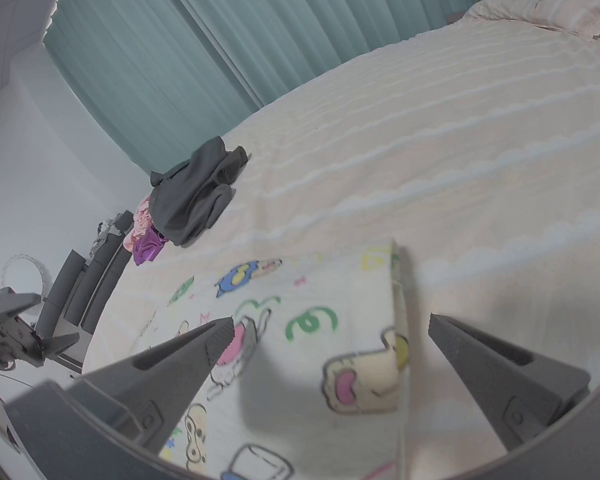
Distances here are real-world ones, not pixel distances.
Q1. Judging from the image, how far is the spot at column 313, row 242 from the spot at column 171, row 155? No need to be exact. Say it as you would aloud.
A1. Two hundred sixteen centimetres

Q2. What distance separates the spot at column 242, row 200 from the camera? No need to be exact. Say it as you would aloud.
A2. Thirty-two centimetres

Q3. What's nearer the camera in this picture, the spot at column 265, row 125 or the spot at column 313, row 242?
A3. The spot at column 313, row 242

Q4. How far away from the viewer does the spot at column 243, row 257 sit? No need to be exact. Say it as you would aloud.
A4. Twenty-three centimetres

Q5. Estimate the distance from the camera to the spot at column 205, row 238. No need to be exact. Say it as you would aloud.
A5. Thirty-three centimetres

